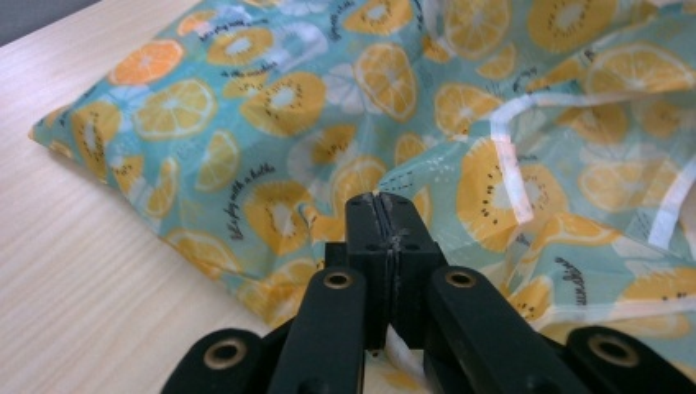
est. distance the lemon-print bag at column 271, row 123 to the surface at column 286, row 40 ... 8 cm
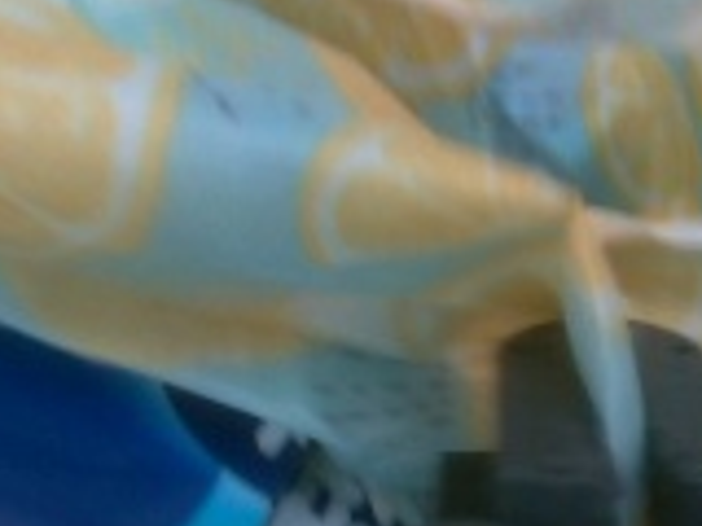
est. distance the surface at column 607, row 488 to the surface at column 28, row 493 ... 7 cm
